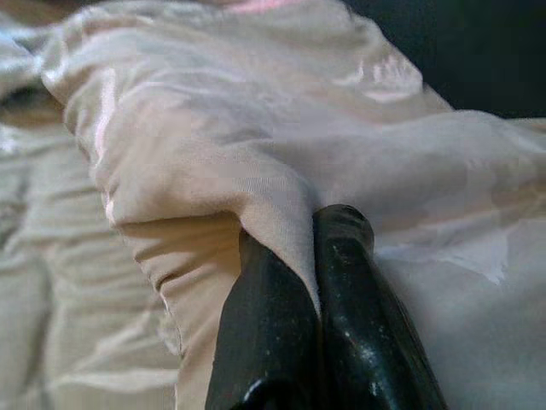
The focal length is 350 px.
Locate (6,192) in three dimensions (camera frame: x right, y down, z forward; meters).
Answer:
(-0.294, -0.013, 0.374)

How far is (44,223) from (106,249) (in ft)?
0.247

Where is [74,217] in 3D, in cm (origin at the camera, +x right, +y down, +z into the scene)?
(-21.6, 1.4, 36.9)

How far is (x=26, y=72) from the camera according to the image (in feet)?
1.058

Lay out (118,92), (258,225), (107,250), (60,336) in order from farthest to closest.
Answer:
1. (107,250)
2. (60,336)
3. (118,92)
4. (258,225)

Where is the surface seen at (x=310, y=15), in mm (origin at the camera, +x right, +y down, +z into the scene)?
(42, -222, 400)

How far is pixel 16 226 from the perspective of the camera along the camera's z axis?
1.167 feet

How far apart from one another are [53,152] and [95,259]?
0.152m

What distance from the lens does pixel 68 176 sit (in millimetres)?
393

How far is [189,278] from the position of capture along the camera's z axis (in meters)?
0.119

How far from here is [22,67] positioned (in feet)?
1.056

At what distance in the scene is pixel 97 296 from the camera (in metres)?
0.328

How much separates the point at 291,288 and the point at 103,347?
12.24 inches

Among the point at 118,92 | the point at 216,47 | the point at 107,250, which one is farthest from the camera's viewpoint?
the point at 107,250

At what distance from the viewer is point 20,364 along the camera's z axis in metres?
0.289

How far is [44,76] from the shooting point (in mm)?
291

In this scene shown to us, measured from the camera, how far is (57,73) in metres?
0.268

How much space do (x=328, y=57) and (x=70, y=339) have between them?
1.148 feet

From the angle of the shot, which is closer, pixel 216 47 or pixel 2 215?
pixel 216 47

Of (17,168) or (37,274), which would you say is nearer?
(37,274)

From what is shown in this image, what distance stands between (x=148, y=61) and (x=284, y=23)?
0.677ft

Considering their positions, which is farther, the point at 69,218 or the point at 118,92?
the point at 69,218

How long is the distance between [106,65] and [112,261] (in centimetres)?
19.5
